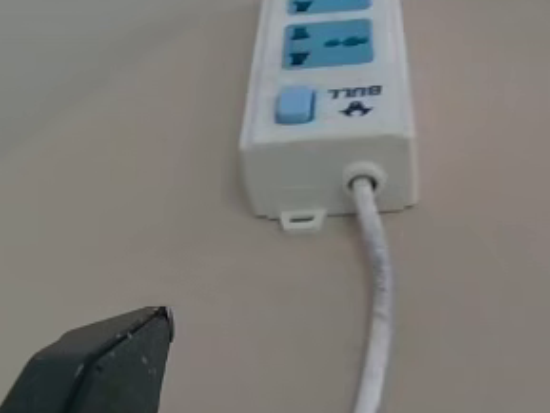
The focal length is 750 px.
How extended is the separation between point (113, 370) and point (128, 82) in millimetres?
260

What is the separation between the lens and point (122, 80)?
32.9 cm

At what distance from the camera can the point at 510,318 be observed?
0.676ft

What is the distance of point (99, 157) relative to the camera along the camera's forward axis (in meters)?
0.29

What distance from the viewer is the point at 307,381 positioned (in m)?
0.20

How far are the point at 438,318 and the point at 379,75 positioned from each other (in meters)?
0.08

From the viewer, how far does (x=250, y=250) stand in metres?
0.24

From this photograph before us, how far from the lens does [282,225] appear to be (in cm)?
24.5

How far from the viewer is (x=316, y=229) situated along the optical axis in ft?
0.80

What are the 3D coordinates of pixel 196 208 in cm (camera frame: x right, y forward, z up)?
(-2.6, 26.0, -0.1)

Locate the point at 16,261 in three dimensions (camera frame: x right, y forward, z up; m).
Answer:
(-0.084, 0.251, -0.019)

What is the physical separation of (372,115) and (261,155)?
0.04 m

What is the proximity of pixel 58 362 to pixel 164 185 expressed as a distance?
0.20 meters

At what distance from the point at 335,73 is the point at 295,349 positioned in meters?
0.09

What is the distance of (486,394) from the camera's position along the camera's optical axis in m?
0.18

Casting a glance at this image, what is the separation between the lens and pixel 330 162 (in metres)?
0.23

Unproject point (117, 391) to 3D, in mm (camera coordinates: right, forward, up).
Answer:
(-17, 81, -20)
